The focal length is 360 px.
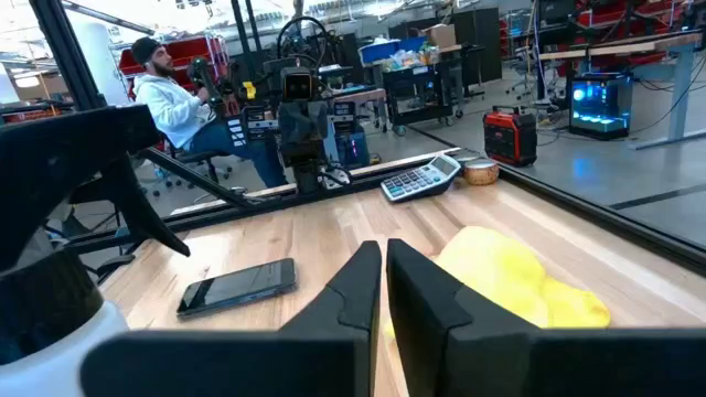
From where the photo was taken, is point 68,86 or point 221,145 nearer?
point 68,86

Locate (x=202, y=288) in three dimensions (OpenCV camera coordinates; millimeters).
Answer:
(-207, 123, 488)

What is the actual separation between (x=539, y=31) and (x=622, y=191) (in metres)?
2.36

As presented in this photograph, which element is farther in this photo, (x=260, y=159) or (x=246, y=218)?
(x=260, y=159)

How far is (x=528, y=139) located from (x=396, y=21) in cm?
273.6

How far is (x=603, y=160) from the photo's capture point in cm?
276.2

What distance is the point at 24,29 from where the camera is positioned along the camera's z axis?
3.81 metres

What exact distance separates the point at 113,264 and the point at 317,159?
42.6 cm

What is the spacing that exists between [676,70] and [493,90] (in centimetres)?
264.3

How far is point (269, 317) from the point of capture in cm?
41.2

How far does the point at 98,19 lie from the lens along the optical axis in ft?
13.21

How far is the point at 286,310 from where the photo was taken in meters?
0.42

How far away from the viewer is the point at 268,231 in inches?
26.00

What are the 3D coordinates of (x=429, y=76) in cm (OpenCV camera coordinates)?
(98.5, -156.8, 455.4)

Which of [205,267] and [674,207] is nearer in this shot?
[205,267]

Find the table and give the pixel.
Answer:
(342, 251)

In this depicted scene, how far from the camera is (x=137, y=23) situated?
13.828 ft

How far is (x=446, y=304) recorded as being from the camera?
0.07 meters
